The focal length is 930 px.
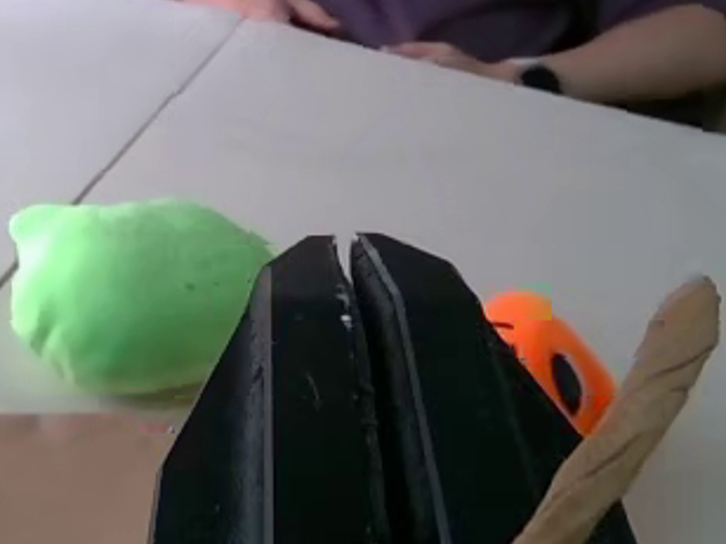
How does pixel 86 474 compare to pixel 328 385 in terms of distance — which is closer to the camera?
pixel 328 385

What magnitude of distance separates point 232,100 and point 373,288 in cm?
47.6

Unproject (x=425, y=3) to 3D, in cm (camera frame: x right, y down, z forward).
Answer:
(5.9, -26.1, 89.8)

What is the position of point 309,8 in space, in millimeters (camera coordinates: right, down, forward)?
(-52, -258, 891)

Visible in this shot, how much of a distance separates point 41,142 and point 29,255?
15.6 cm

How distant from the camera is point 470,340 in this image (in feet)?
0.25

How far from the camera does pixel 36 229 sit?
1.068 feet

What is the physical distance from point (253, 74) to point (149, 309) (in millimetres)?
310

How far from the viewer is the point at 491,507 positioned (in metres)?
0.06

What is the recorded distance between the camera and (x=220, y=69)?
57.8 cm

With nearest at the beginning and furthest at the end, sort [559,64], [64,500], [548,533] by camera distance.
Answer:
[548,533] < [64,500] < [559,64]

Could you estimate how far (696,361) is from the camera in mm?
73

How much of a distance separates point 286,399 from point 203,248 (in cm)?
26.3

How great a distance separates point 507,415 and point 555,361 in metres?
0.25

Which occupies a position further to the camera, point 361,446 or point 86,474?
point 86,474

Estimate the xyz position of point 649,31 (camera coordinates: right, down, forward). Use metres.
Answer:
(0.268, -0.229, 0.899)

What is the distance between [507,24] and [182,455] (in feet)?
2.96

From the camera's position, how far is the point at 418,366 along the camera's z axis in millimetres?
71

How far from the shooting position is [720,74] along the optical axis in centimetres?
92.1

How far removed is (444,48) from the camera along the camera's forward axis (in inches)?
33.91

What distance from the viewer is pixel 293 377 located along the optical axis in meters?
0.07

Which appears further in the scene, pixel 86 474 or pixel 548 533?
pixel 86 474

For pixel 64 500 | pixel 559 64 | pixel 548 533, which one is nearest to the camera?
pixel 548 533
